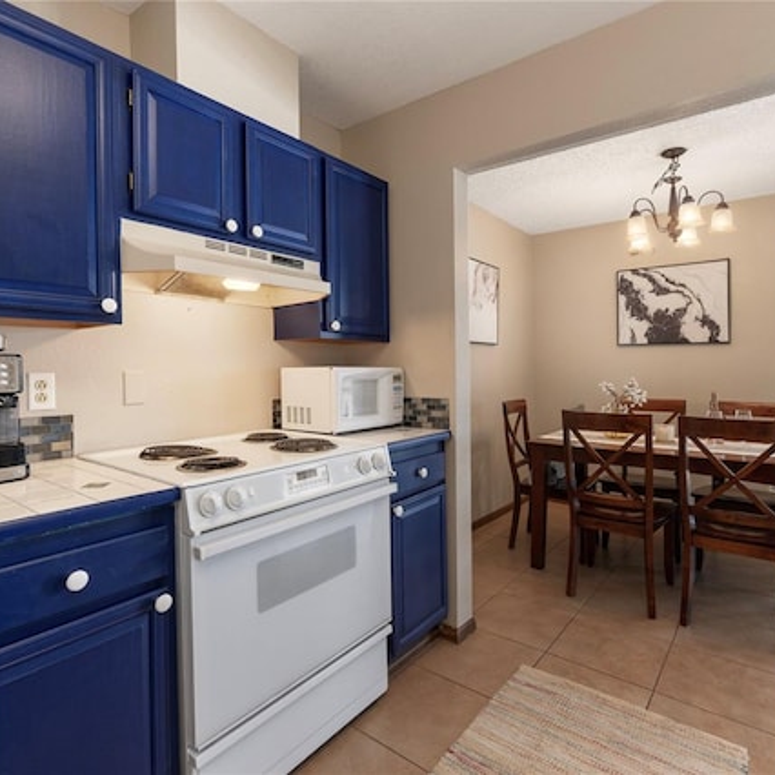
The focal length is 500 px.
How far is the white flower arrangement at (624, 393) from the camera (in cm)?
334.0
